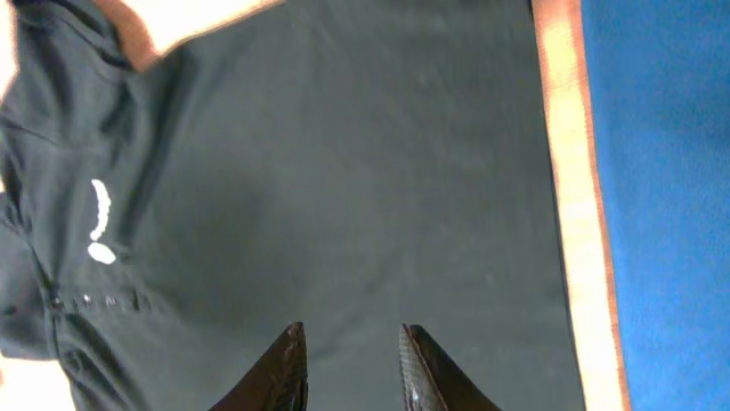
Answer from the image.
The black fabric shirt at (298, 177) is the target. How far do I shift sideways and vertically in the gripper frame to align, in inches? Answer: The gripper should go 2.2 inches left and 1.5 inches down.
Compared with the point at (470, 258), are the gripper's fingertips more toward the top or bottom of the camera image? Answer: The gripper's fingertips are closer to the bottom edge than the point at (470, 258).
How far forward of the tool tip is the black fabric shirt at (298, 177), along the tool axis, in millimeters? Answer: Something like 221 millimeters.
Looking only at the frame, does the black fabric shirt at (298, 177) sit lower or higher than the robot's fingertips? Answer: In the frame, the black fabric shirt at (298, 177) appears higher than the robot's fingertips.
